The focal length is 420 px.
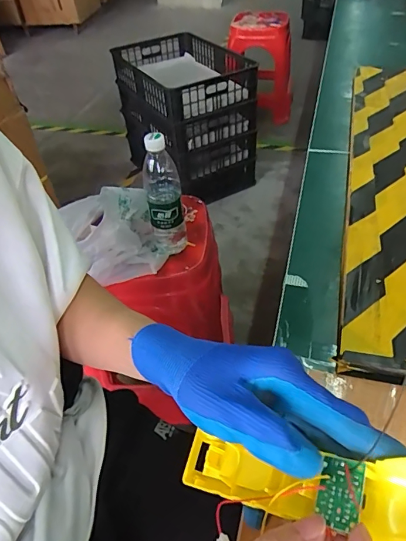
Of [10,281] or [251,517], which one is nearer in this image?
[251,517]

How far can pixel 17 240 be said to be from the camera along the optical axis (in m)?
0.34

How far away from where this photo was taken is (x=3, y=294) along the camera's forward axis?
325 millimetres

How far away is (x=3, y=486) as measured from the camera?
339 millimetres

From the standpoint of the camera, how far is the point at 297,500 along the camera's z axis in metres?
0.25

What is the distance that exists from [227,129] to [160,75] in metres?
0.59

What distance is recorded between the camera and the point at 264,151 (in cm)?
230.5

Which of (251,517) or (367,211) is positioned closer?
(251,517)

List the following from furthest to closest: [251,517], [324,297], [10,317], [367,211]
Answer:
[367,211] → [324,297] → [10,317] → [251,517]

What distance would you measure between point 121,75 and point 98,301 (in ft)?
5.82

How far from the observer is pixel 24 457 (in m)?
0.35

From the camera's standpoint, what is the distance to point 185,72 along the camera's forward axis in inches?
82.03

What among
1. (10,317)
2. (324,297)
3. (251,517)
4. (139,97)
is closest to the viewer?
(251,517)

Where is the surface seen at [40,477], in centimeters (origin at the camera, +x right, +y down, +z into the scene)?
(-13.9, 17.6, 36.1)

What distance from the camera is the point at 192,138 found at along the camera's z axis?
1695 mm

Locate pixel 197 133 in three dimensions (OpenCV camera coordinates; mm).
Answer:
(-22, -553, 1711)

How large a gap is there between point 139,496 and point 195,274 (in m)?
0.45

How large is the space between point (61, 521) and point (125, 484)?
0.265 ft

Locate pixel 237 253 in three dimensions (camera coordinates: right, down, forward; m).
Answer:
(0.138, -0.066, 1.680)

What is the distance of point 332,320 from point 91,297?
252 mm

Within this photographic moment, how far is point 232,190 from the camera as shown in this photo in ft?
6.76

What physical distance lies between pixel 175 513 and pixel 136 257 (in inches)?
17.67

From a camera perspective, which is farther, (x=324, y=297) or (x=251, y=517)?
(x=324, y=297)
